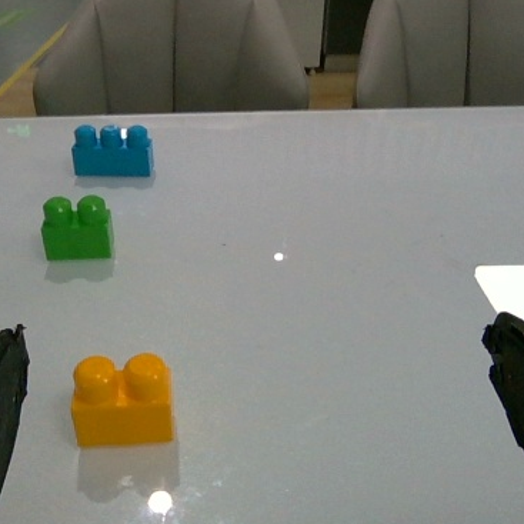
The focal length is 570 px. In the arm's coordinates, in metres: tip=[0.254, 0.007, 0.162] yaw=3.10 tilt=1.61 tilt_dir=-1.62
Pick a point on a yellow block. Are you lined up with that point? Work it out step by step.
Yellow block: pixel (123, 399)
Where the gripper would land if lowered vertically: below the image
Error right in the image ≈ -0.045 m
Error up in the image ≈ 0.177 m
Image right, in the arm's axes = (cos(yaw), sin(yaw)) = (cos(3.10), sin(3.10)) = (-0.999, 0.042)
Image up, in the arm's axes = (-sin(yaw), cos(yaw)) = (-0.042, -0.999)
Move = error right × image right + error up × image up = -0.045 × (-0.999, 0.042) + 0.177 × (-0.042, -0.999) = (0.038, -0.179) m
Goal = tip + move = (0.254, 0.007) + (0.038, -0.179) = (0.292, -0.172) m
Length of the move = √(0.038² + (-0.179)²) = 0.183 m
Lined up (within 0.02 m)? 0.183 ≥ 0.02, so no
